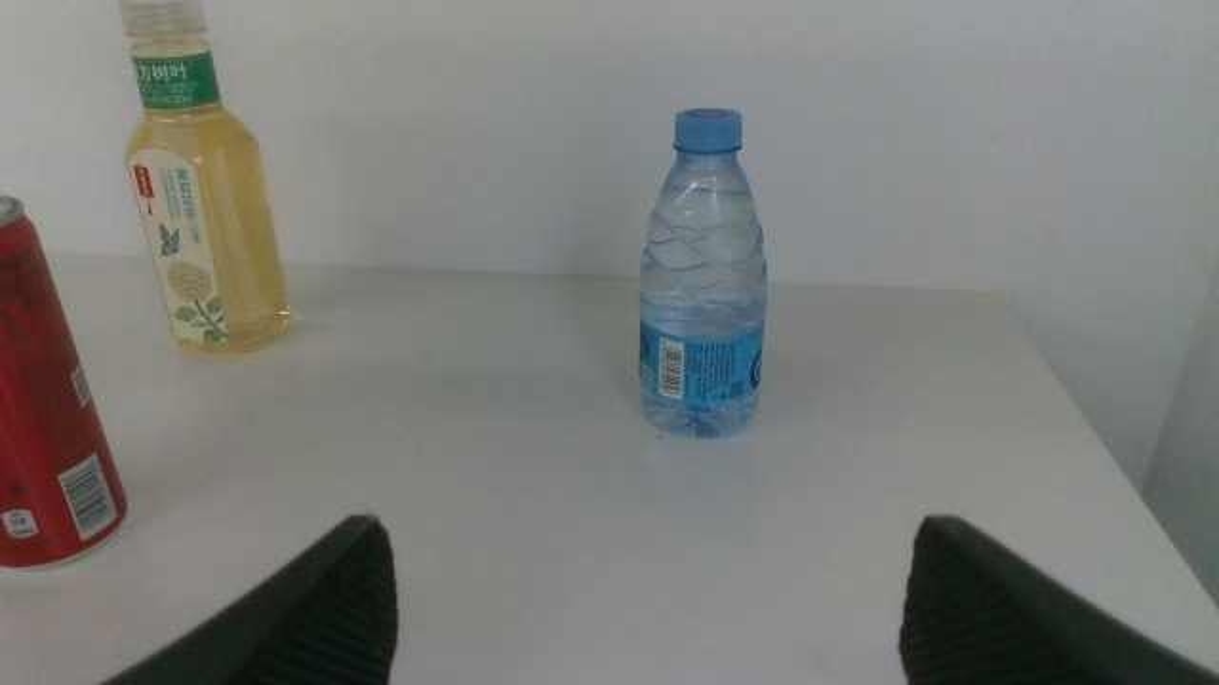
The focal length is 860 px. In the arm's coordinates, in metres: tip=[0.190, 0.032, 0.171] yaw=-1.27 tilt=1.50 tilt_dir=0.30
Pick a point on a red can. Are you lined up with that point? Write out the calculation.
Red can: at (61, 491)
Where the gripper would land, going straight down: below the picture
Gap right in the picture ≈ -0.232 m
Gap up in the picture ≈ 0.202 m
Picture right, in the arm's axes = (cos(yaw), sin(yaw)) = (cos(-1.27), sin(-1.27)) = (0.296, -0.955)
Picture up, in the arm's axes = (-sin(yaw), cos(yaw)) = (0.955, 0.296)
Move = gap right × picture right + gap up × picture up = -0.232 × (0.296, -0.955) + 0.202 × (0.955, 0.296) = (0.124, 0.281) m
Goal = tip + move = (0.190, 0.032) + (0.124, 0.281) = (0.314, 0.313) m
Length of the move = √(0.124² + 0.281²) = 0.307 m
Lined up (within 0.02 m)? 0.307 ≥ 0.02, so no
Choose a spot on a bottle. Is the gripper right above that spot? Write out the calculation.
Bottle: at (705, 259)
Where the gripper would land, going straight down: below the picture
Gap right in the picture ≈ 0.038 m
Gap up in the picture ≈ 0.294 m
Picture right, in the arm's axes = (cos(yaw), sin(yaw)) = (cos(-1.27), sin(-1.27)) = (0.296, -0.955)
Picture up, in the arm's axes = (-sin(yaw), cos(yaw)) = (0.955, 0.296)
Move = gap right × picture right + gap up × picture up = 0.038 × (0.296, -0.955) + 0.294 × (0.955, 0.296) = (0.292, 0.051) m
Goal = tip + move = (0.190, 0.032) + (0.292, 0.051) = (0.482, 0.083) m
Length of the move = √(0.292² + 0.051²) = 0.296 m
Lined up (within 0.02 m)? 0.296 ≥ 0.02, so no
